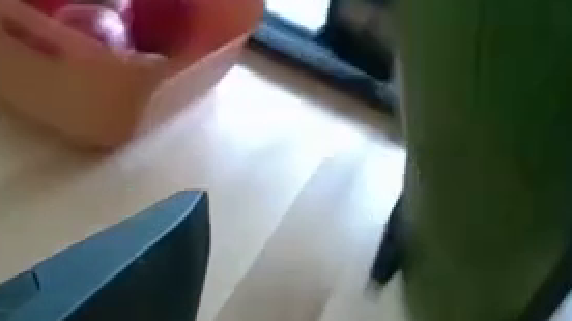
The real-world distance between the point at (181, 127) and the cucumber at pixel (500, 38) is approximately 38.1 cm.
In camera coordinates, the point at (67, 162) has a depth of 40.8 cm.
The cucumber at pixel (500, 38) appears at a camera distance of 10.7 cm.
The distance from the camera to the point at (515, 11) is 10.4 cm.
